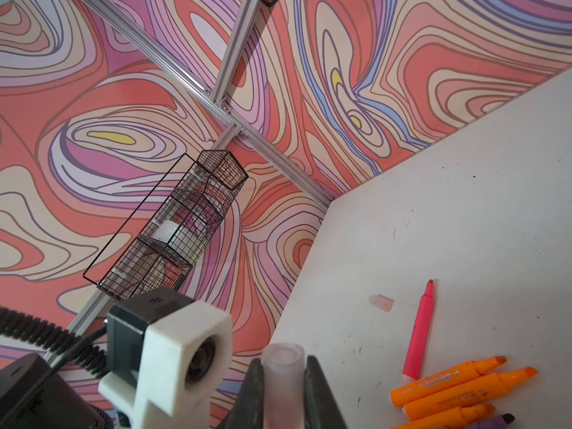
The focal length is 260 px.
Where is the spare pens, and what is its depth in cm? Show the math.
Pixel: (456, 397)
Opposite edges: (408, 416), (535, 370)
Span in the image = sqrt((535 - 408)**2 + (416 - 370)**2) = 135 px
True span ~ 11.7 cm
Depth = focal length * true span / span in the image = 260 * 11.7 / 135 = 22.5 cm
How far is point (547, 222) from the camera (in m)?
0.27
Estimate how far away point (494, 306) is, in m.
0.27
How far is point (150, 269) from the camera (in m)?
0.60
